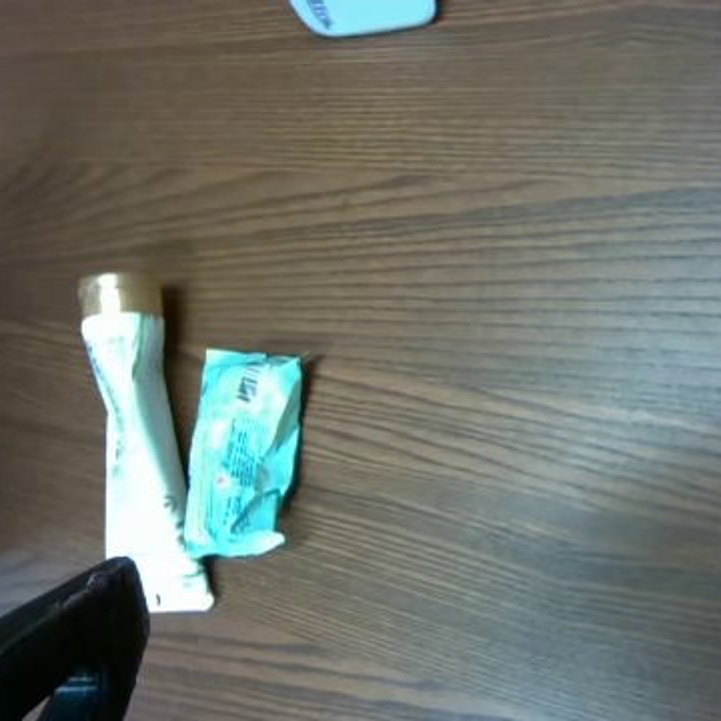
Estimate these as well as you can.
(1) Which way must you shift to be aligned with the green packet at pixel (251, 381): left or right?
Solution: left
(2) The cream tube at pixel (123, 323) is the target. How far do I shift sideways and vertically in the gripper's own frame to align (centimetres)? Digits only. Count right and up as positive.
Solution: -19.9, -7.2
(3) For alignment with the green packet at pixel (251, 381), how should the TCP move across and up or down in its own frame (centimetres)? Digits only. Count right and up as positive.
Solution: -11.4, -9.4
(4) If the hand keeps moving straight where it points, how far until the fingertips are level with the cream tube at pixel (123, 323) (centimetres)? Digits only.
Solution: 29.1
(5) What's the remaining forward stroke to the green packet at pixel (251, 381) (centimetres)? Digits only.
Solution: 25.7
